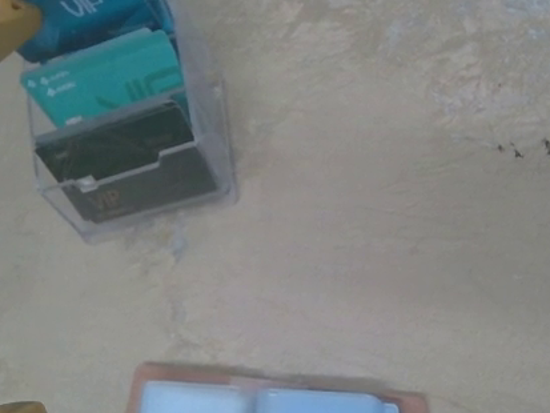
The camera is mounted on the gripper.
the spot at (123,136) depth value: 30 cm
depth to the spot at (408,264): 27 cm
point-to-point distance the spot at (123,136)–the spot at (408,264): 17 cm
the spot at (344,369) distance to camera: 26 cm
the spot at (123,113) distance from lens: 30 cm
real distance the spot at (458,171) to the spot at (219,171): 14 cm
distance camera to the spot at (219,171): 32 cm
line length the spot at (123,113) to the spot at (344,369): 18 cm
